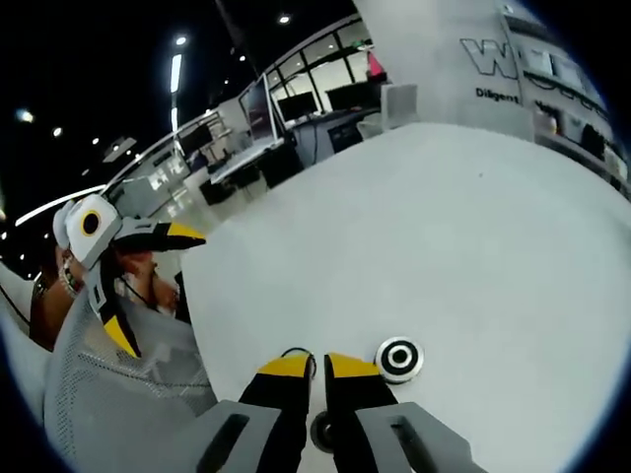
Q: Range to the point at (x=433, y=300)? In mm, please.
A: 189 millimeters
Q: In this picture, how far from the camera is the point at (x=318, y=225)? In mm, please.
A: 361 millimeters
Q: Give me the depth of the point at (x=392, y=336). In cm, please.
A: 17.7 centimeters
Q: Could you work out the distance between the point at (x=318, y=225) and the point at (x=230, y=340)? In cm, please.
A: 23.5 centimeters
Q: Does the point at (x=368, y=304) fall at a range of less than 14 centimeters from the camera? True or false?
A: false
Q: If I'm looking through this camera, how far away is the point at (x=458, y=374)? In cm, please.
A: 12.4 centimeters
